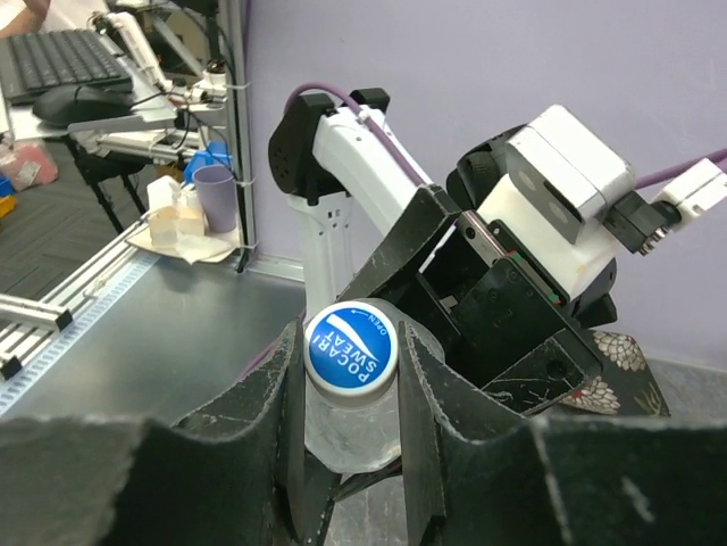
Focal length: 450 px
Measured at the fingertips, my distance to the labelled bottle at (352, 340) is 0.8 in.
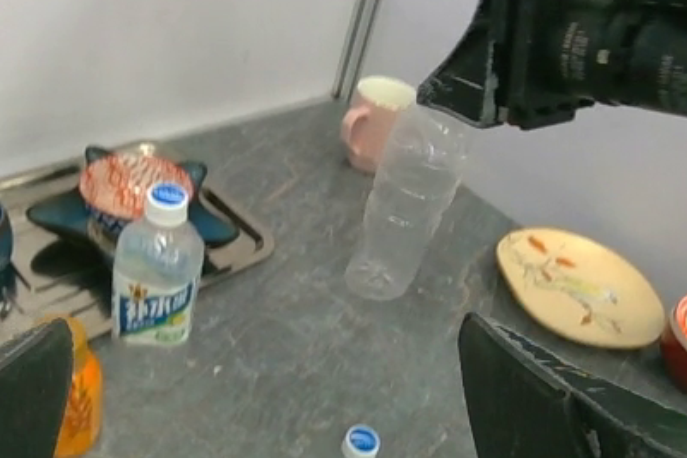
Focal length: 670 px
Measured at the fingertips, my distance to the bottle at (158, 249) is 13.8 in.
